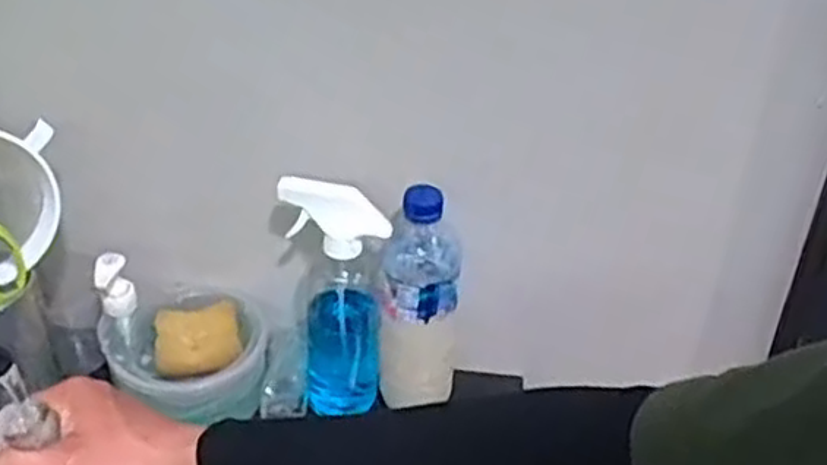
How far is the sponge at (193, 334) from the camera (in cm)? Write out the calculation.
Edge pixels: (154, 338), (242, 338)
Real span: about 8.0 cm
Span in the image = 242 - 154 = 88 px
Focal length: about 910 px
Distance = focal length * real span / span in the image = 910 * 8.0 / 88 = 82.7 cm
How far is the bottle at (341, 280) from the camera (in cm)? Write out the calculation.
Edge pixels: (329, 181), (344, 416)
Real span: about 20.8 cm
Span in the image = sqrt((344 - 329)^2 + (416 - 181)^2) = 235 px
Distance = focal length * real span / span in the image = 910 * 20.8 / 235 = 80.5 cm
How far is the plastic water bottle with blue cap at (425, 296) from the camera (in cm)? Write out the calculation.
Edge pixels: (420, 183), (420, 406)
Real span: about 19.1 cm
Span in the image = 406 - 183 = 223 px
Distance = focal length * real span / span in the image = 910 * 19.1 / 223 = 77.9 cm
